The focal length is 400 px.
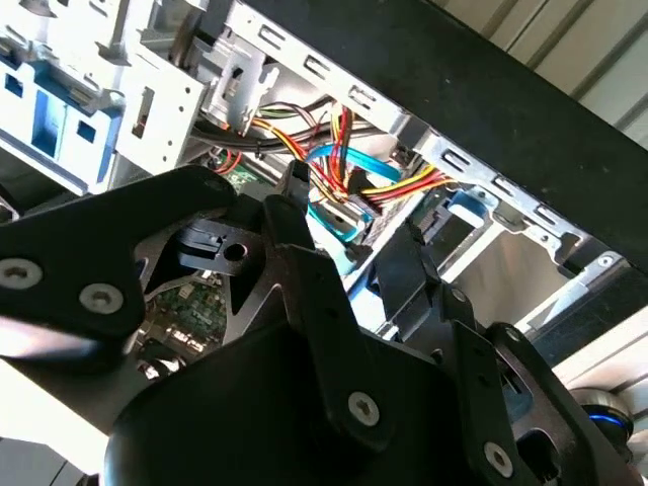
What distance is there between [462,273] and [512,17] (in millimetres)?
202

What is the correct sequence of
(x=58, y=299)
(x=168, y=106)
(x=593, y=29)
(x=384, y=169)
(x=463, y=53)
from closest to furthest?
(x=58, y=299), (x=463, y=53), (x=168, y=106), (x=384, y=169), (x=593, y=29)

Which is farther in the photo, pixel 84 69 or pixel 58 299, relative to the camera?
pixel 84 69

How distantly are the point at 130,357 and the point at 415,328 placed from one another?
83mm

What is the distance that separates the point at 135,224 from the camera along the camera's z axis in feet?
0.271

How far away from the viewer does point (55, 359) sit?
6.2 centimetres

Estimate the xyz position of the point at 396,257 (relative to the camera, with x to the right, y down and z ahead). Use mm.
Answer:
(27, 6, 146)

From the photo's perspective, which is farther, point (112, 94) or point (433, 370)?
point (112, 94)

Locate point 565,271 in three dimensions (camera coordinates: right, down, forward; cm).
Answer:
(10.7, 1.4, 17.5)

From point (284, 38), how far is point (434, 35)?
0.059 metres

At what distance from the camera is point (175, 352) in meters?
0.451

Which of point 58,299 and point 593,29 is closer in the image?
point 58,299

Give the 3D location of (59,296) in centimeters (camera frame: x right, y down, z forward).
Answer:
(-4.2, 0.9, 6.3)

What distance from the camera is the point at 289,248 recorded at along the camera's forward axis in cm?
9.3

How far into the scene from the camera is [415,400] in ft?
0.262

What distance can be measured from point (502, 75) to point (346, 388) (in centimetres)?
12.8

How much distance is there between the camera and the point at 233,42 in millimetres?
272

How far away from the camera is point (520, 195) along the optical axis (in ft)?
0.542

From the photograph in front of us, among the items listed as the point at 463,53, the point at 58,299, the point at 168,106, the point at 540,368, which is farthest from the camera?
the point at 168,106

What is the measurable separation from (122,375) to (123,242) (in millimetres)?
25

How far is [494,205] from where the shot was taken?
0.181m

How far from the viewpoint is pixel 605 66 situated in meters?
0.275

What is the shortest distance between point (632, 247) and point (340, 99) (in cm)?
13.2
